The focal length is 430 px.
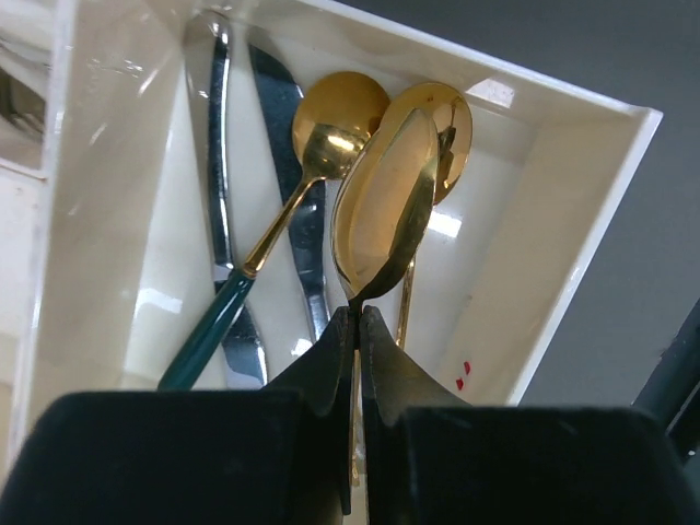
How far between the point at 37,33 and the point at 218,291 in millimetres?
136

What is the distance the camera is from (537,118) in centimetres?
17.3

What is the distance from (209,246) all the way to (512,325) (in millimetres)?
141

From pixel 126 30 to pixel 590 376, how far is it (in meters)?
0.251

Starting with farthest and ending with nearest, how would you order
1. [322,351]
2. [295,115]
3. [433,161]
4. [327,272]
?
[327,272], [295,115], [433,161], [322,351]

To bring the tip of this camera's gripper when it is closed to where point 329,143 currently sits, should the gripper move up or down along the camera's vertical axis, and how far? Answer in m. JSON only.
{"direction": "up", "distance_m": 0.069}

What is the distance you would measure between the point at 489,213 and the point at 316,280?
86mm

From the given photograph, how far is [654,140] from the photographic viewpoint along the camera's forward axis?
18.5 centimetres

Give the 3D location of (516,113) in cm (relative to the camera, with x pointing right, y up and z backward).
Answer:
(6.7, 6.2, -17.6)

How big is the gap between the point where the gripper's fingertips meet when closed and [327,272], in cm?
5.8

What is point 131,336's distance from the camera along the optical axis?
222 millimetres

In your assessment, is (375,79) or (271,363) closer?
(375,79)

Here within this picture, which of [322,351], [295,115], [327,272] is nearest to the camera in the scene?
[322,351]

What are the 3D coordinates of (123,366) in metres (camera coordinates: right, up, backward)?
(-0.124, -0.055, -0.226)

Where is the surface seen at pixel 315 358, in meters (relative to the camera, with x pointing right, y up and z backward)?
(-0.009, -0.022, -0.098)

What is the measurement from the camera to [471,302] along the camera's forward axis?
202 mm

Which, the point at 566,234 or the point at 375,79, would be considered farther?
the point at 375,79

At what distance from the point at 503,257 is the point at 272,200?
0.349 ft

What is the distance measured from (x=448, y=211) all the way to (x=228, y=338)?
0.124 metres

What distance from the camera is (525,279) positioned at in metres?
0.158

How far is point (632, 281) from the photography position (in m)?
0.202

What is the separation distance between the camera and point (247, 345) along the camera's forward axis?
0.216 m

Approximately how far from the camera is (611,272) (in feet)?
0.661

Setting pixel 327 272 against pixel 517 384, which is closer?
pixel 517 384

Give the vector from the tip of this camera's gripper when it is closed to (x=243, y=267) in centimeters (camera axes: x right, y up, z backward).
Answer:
(-5.2, 1.7, -4.7)

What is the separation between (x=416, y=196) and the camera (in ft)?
0.399

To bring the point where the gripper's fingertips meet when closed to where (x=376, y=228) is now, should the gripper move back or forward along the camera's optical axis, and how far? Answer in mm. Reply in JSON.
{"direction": "back", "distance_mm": 28}
